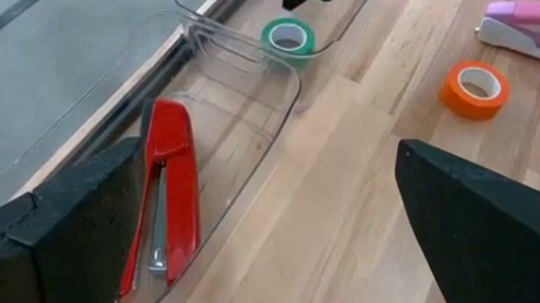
**Question:** If a tracker's offset is estimated x minus true x (rightward positive), and it put the estimate on the green tape roll when the truth was the white inner core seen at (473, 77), is the offset negative or positive?
**Answer:** negative

**Question:** Which way, right or left in the camera's view, would the green tape roll move if kicked on the side turned away from the white inner core?
**Answer:** right

